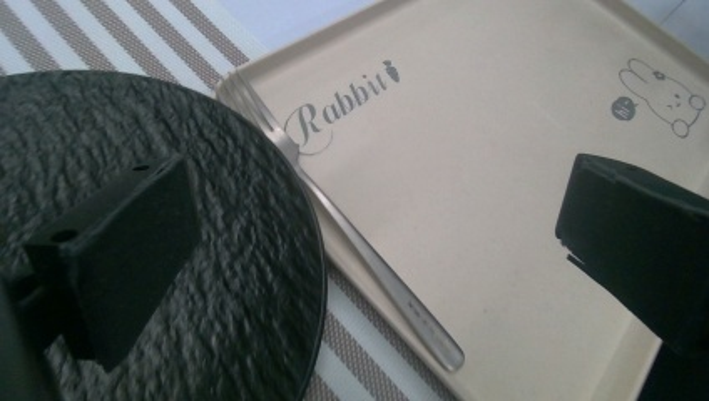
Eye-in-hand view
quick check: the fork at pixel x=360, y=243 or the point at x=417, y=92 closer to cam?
The fork at pixel x=360, y=243.

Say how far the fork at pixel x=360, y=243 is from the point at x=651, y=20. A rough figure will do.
37 centimetres.

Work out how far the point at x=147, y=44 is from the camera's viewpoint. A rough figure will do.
22 centimetres.

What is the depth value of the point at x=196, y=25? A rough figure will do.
24 centimetres.

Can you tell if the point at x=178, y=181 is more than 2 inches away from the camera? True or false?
True.

